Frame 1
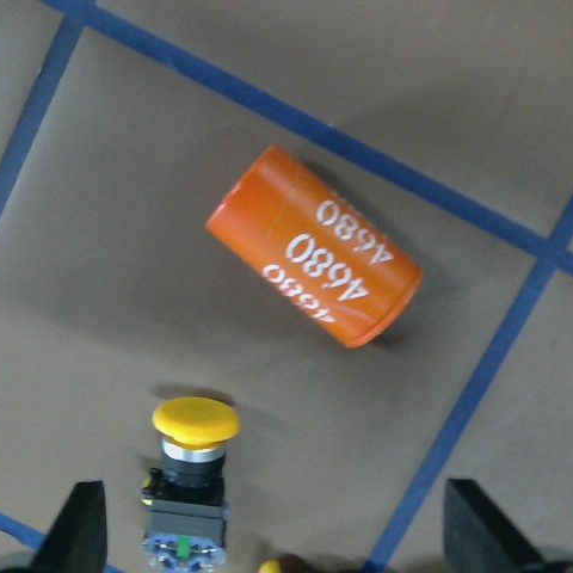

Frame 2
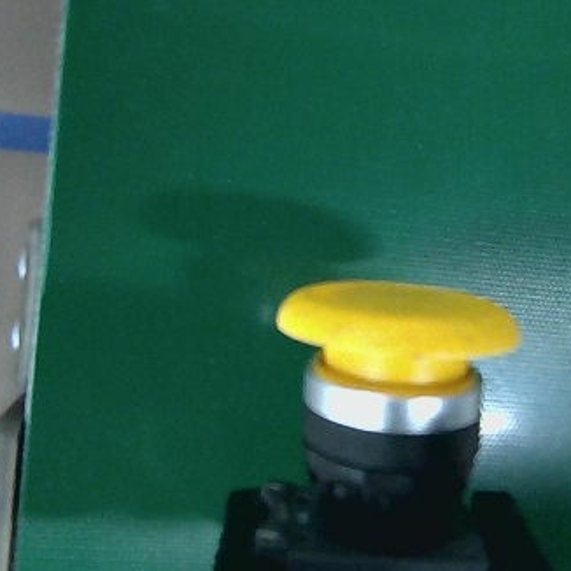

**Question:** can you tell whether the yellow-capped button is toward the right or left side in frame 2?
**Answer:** Right

